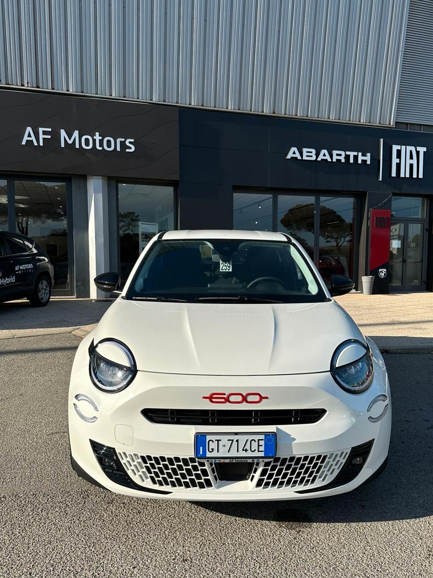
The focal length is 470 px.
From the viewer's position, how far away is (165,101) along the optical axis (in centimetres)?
1333

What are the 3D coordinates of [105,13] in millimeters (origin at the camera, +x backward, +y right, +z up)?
(-12583, -2923, 7239)

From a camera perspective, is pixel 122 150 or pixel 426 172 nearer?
pixel 122 150

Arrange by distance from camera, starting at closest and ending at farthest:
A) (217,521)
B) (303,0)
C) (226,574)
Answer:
(226,574), (217,521), (303,0)

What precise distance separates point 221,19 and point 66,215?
6.99 m

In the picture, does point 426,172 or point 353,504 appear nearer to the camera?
point 353,504

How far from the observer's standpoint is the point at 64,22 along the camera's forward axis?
40.9ft

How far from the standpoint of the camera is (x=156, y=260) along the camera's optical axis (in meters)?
3.85

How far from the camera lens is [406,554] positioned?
2.16 m

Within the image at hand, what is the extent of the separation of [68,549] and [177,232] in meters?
2.74

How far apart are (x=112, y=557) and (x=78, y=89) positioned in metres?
12.9

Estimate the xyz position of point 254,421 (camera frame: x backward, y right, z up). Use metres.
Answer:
(-2.20, 0.18, -0.63)

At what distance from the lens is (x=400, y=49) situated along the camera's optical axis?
14570 mm

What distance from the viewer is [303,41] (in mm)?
13943

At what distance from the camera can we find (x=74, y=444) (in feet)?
8.00

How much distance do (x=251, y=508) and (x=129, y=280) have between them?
1.88m

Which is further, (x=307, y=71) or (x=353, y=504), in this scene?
(x=307, y=71)

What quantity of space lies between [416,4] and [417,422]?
16415 millimetres

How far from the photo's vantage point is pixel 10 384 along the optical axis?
505cm

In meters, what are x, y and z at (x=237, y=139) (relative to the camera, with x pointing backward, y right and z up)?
(-13.87, 0.61, 4.39)

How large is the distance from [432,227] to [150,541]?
1607cm

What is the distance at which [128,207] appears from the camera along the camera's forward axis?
45.2ft

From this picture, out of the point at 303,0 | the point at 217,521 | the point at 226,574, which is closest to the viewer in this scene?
the point at 226,574
